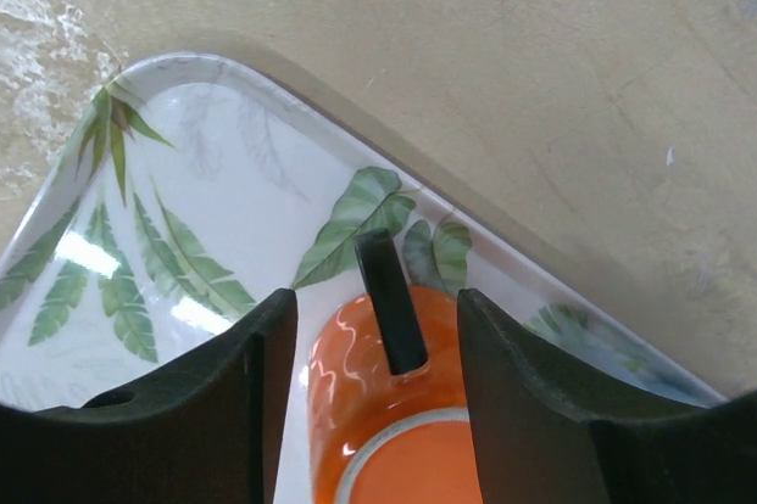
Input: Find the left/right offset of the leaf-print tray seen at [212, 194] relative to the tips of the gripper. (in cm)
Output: left: 6.9
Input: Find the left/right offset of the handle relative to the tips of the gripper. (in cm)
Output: left: 0.1
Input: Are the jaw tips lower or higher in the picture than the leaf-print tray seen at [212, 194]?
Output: lower
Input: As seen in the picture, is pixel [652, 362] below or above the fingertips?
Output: below
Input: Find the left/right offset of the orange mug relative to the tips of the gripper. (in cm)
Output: right: 0.4
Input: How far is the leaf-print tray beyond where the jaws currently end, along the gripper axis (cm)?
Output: 7.1
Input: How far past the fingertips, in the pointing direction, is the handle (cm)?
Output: 3.1
